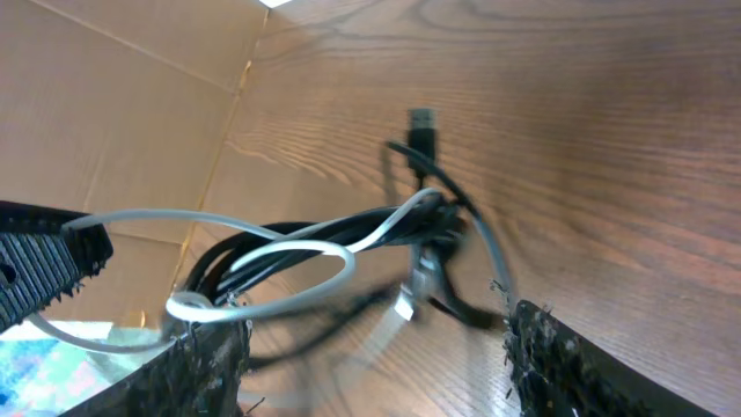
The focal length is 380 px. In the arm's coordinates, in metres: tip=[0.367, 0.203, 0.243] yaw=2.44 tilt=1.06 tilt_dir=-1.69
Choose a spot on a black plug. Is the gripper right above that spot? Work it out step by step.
Black plug: at (423, 116)
Where the gripper would land: (619, 356)
Error right in the image ~ -0.143 m
Error up in the image ~ 0.263 m
Image right, in the arm's axes = (cos(yaw), sin(yaw)) = (cos(2.44), sin(2.44)) = (-0.764, 0.645)
Image up, in the arm's axes = (-sin(yaw), cos(yaw)) = (-0.645, -0.764)
Move = error right * image right + error up * image up = -0.143 * (-0.764, 0.645) + 0.263 * (-0.645, -0.764) = (-0.060, -0.293) m
Goal = tip + move = (0.367, 0.203) + (-0.060, -0.293) = (0.307, -0.090) m
Distance to move = sqrt((-0.060)**2 + (-0.293)**2) = 0.299 m
Lined up (within 0.02 m)? 0.299 >= 0.02, so no
